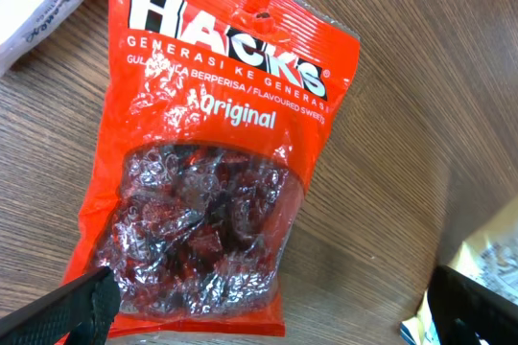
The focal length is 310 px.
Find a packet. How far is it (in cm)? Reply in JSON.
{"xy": [233, 68], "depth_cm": 11.4}
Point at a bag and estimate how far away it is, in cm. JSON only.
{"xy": [10, 24], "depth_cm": 8.6}
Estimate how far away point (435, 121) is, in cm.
22.2
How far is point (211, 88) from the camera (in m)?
0.11
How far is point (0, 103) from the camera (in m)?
0.11
